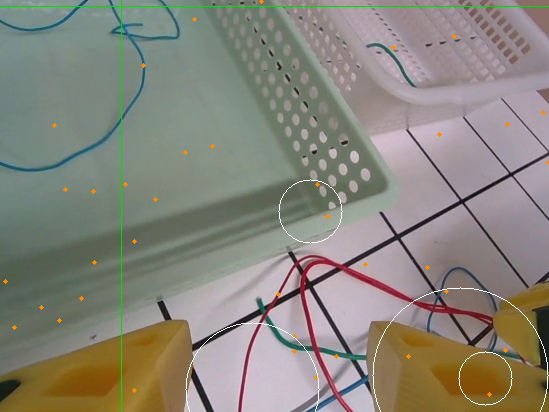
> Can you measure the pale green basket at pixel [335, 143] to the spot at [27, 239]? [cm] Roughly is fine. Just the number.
21
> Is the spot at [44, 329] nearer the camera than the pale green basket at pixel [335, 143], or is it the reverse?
spot at [44, 329]
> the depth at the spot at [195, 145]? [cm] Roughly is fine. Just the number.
31
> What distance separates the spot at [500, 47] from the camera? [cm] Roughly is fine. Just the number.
43
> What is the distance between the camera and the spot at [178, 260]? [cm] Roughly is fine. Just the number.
26
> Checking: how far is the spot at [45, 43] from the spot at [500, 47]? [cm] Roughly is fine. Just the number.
45
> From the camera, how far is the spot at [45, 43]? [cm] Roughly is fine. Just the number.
31
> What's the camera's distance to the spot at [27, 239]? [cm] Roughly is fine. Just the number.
24
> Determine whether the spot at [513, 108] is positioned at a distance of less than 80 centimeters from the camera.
yep
